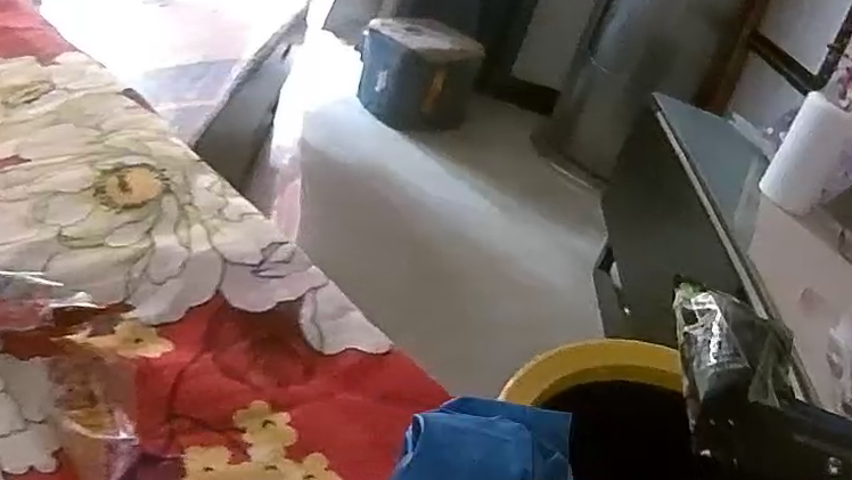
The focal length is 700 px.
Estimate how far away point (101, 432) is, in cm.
21.5
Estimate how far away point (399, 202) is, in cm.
155.9
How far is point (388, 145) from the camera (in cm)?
175.3
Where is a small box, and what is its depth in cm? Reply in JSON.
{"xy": [418, 75], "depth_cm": 174.6}
